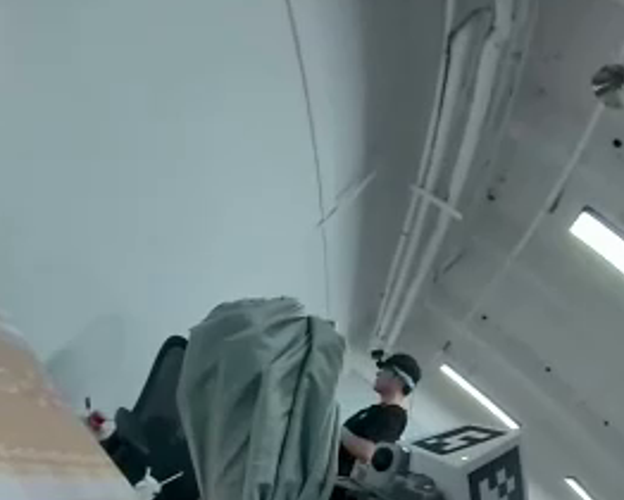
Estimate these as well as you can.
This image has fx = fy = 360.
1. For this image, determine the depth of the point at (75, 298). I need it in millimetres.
961 mm
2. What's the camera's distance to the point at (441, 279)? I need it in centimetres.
387.8 cm
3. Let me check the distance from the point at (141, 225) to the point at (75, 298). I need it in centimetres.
32.8 cm
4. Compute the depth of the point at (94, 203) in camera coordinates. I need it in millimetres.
906 mm
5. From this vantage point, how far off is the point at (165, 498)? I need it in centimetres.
89.9 cm
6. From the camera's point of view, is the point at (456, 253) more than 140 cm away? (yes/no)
yes
